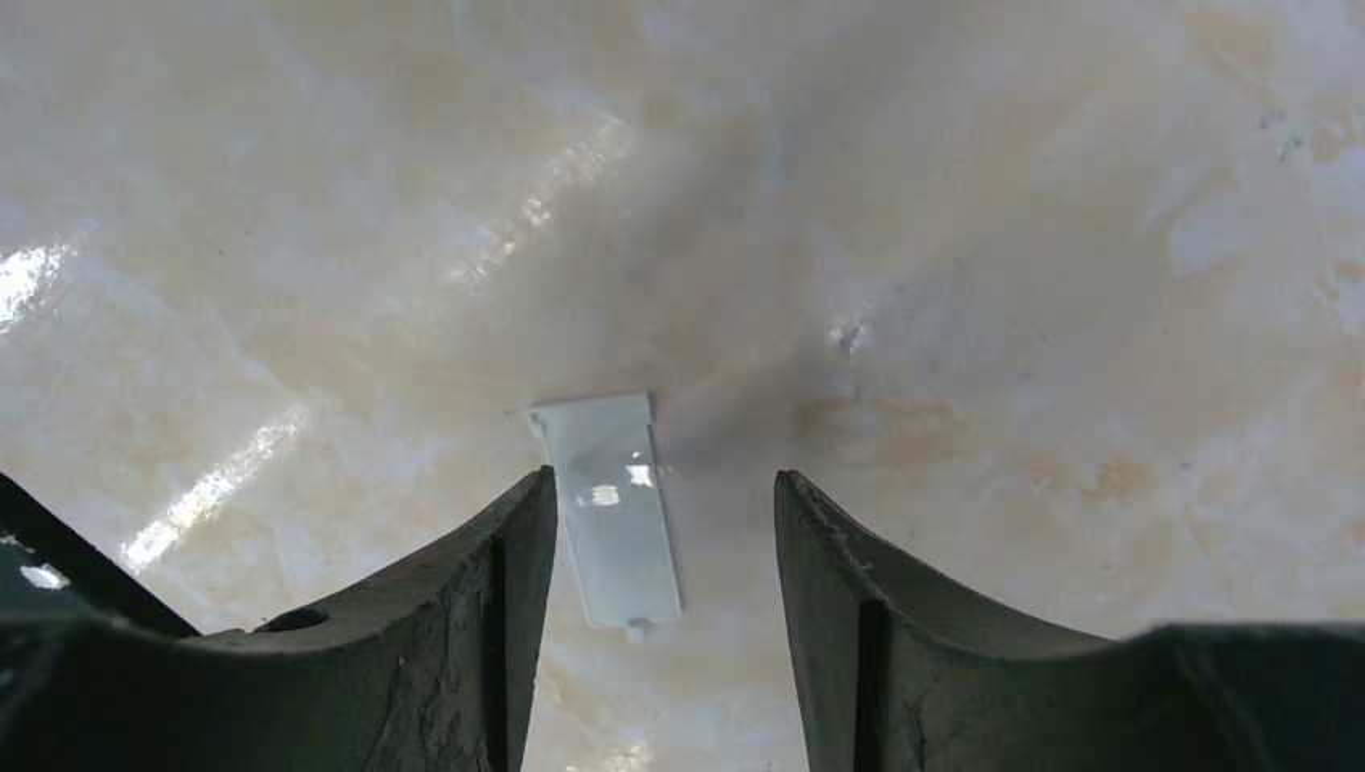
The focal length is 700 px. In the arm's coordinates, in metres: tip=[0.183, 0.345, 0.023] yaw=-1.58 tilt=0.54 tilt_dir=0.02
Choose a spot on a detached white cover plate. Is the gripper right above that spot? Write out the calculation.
Detached white cover plate: at (594, 430)
Spot straight below the gripper: (666, 466)
Offset right in the picture ≈ -0.016 m
Offset up in the picture ≈ 0.009 m
Picture right, in the arm's axes = (cos(yaw), sin(yaw)) = (cos(-1.58), sin(-1.58)) = (-0.009, -1.000)
Picture up, in the arm's axes = (-sin(yaw), cos(yaw)) = (1.000, -0.009)
Move = offset right × picture right + offset up × picture up = -0.016 × (-0.009, -1.000) + 0.009 × (1.000, -0.009) = (0.009, 0.016) m
New position = tip + move = (0.183, 0.345) + (0.009, 0.016) = (0.192, 0.361) m
Distance to move = √(0.009² + 0.016²) = 0.018 m
Lined up (within 0.02 m)? 0.018 < 0.02, so yes
